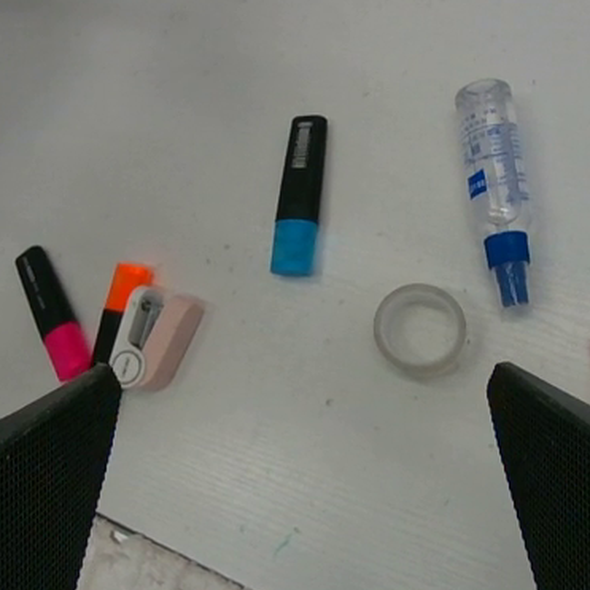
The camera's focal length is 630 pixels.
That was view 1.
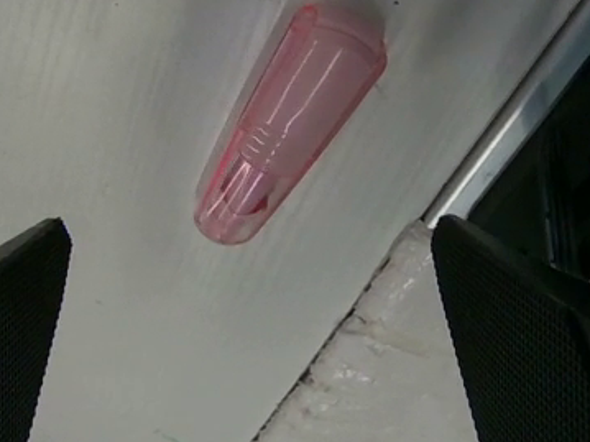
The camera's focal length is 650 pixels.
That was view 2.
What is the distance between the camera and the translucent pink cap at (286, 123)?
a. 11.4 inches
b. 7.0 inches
b
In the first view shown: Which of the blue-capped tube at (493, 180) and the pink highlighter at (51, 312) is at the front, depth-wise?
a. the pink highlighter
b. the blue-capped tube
b
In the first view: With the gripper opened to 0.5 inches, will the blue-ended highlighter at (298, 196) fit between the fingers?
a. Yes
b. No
b
